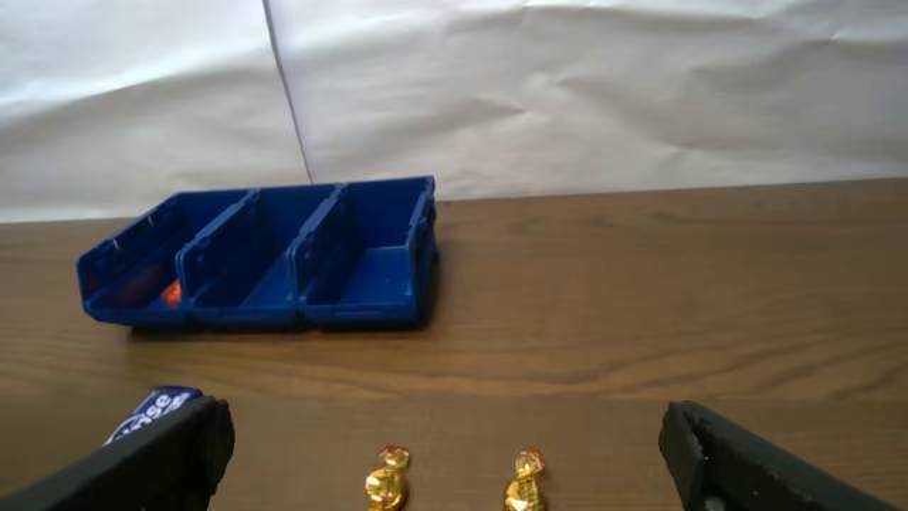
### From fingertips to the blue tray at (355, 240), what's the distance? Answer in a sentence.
The distance separating the blue tray from the fingertips is 40.9 cm.

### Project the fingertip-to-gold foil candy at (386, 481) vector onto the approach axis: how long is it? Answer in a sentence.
To be level with the gold foil candy at (386, 481), the gripper must still advance 9.7 cm.

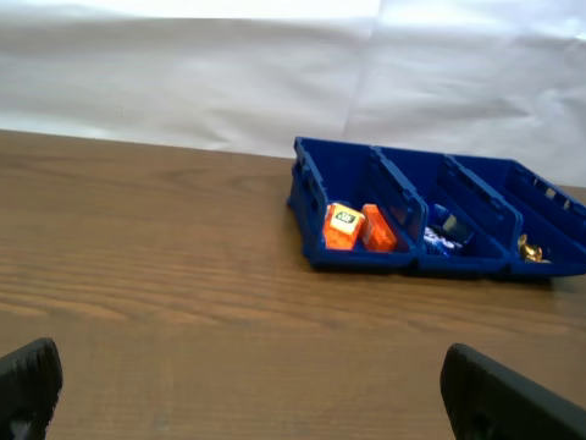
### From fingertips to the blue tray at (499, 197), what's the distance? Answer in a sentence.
The distance separating the blue tray at (499, 197) from the fingertips is 40.6 cm.

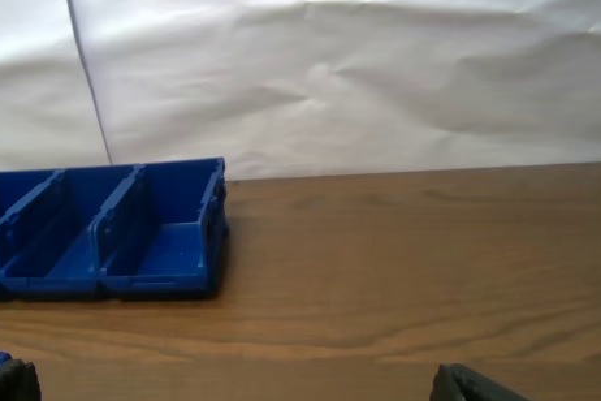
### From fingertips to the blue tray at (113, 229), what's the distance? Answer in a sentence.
The distance separating the blue tray from the fingertips is 32.4 cm.

